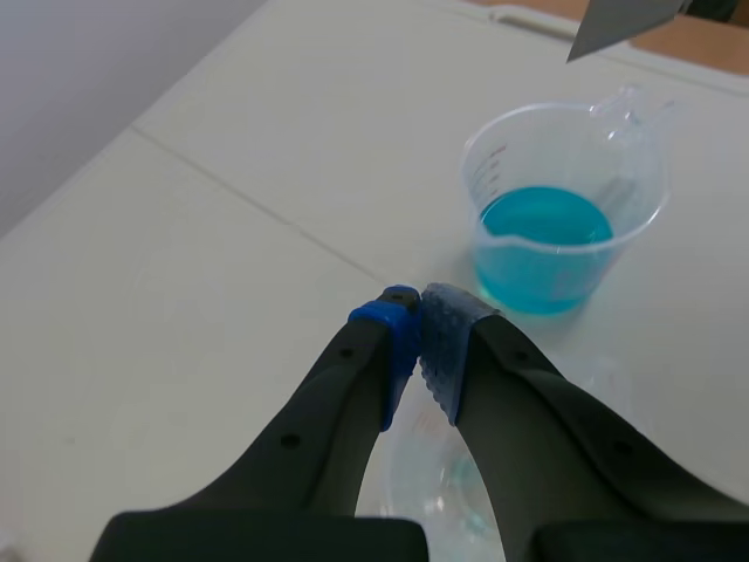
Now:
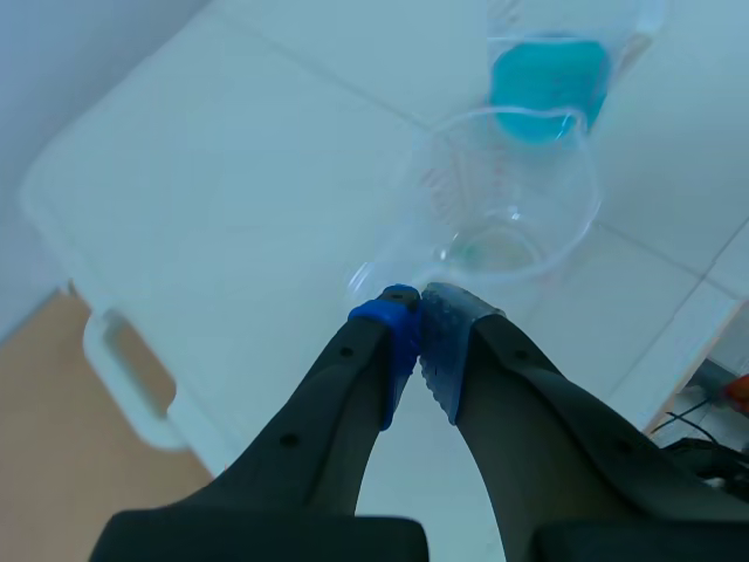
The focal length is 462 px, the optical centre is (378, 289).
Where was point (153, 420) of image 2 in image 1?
out of view
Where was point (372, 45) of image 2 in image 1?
[328, 177]
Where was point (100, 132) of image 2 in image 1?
[7, 281]
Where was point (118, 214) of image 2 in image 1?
[30, 395]
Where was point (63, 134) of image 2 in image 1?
out of view
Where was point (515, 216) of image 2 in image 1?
hidden
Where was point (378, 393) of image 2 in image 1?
on the gripper
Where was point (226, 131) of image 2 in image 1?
[162, 284]
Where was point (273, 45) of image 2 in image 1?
[214, 173]
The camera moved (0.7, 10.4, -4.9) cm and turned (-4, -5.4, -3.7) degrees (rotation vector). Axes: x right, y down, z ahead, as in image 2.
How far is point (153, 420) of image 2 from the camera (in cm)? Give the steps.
Same point in image 1: out of view, so can't triangulate
Depth ≈ 33.1 cm
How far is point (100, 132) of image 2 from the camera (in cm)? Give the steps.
Same point in image 1: (7, 281)
Lens distortion: small
Corrected for the turn = (7, 281) rotated by (4, 5.4, 3.7) degrees = (74, 229)
Disparity in y = 229 − 132 = 97 px
Pixels from centre = 229 − 289 = -60 px
Depth = (focal length × move down − pixels from centre × move ahead) / disparity = (462 × 10.4 − (-60) × (-4.9)) / 97 = (4804.8 − 294) / 97 = 4510.8 / 97 = 46.5 cm
